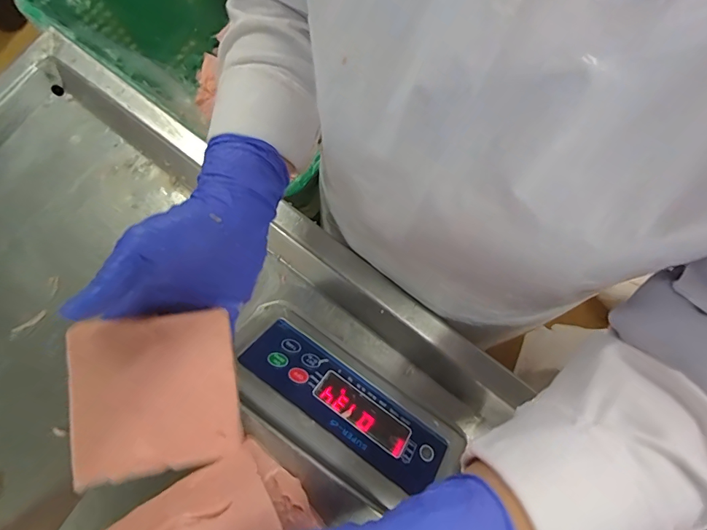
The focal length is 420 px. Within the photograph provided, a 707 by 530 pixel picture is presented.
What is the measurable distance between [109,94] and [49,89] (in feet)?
0.276

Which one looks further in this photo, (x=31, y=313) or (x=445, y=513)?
(x=31, y=313)

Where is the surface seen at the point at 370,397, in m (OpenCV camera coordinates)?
(0.015, 0.117, 0.370)

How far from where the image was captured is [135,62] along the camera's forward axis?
701mm

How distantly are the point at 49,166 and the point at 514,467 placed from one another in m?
0.559

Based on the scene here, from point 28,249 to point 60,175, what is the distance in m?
0.092

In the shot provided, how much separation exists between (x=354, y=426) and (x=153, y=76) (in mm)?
690

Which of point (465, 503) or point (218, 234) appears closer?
point (465, 503)

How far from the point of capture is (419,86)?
0.197 meters

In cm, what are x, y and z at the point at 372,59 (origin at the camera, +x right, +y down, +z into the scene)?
(1.0, -10.3, 20.9)

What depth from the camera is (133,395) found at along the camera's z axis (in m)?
0.245

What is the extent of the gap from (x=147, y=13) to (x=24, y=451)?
78.0 centimetres

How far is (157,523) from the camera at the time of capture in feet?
0.706

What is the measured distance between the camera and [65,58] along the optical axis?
49.0 centimetres

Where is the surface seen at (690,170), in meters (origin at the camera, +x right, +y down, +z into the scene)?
(0.122, -0.034, 0.152)

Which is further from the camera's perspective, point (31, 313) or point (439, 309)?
point (31, 313)

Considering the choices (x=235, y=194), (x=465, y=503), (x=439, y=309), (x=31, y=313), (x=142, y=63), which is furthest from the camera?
(x=142, y=63)

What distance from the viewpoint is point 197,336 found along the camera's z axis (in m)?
0.258

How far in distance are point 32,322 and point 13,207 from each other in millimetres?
136

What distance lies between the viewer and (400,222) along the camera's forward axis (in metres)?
0.291

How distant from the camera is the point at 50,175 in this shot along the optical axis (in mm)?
485

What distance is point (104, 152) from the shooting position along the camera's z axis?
49.6 cm

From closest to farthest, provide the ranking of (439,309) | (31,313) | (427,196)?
1. (427,196)
2. (439,309)
3. (31,313)
